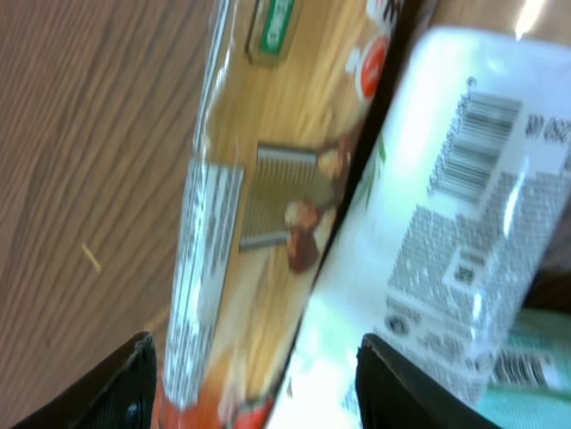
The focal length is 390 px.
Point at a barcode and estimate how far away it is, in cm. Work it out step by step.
Location: (468, 162)
Opposite edges: (454, 197), (495, 96)
Span in pixels = sqrt((495 - 454)^2 + (197 - 96)^2) = 109 px
Actual span: about 2.7 cm
Distance from the camera = focal length * actual span / span in pixels = 390 * 2.7 / 109 = 9.7 cm
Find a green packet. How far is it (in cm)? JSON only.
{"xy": [563, 385], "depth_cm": 11.6}
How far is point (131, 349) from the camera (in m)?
0.082
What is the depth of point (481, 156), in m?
0.099
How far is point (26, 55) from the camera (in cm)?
22.1
